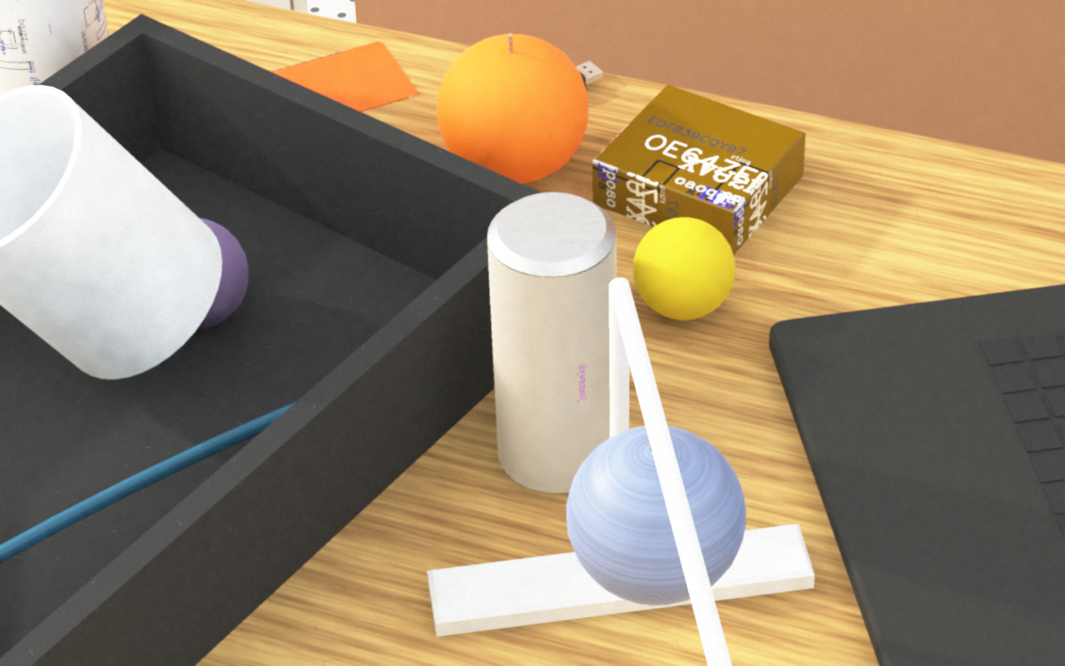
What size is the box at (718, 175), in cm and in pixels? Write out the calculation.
Real span ~ 8.9 cm
Edges: (614, 139), (783, 198)
Apparent span = sqrt((783 - 614)**2 + (198 - 139)**2) = 179 px
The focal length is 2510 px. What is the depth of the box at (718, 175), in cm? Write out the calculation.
Depth = focal length * real span / apparent span = 2510 * 8.9 / 179 = 124.8 cm
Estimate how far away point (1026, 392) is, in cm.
112.8
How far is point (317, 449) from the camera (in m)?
1.049
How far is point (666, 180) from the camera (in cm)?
122.1
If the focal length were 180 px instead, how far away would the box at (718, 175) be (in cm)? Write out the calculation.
Depth = focal length * real span / apparent span = 180 * 8.9 / 179 = 8.9 cm
